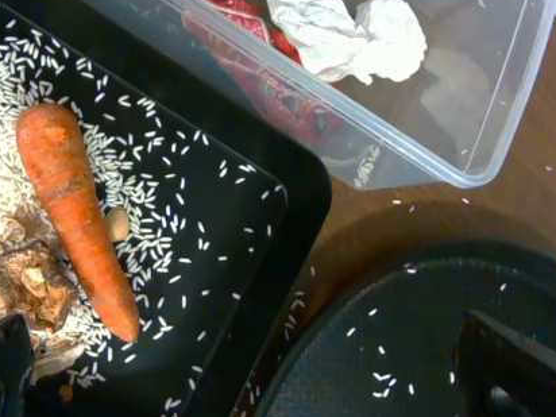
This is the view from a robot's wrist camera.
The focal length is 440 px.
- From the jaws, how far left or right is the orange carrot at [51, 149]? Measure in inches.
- Left by 3.7 inches.
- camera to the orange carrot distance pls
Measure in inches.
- About 8.4 inches.
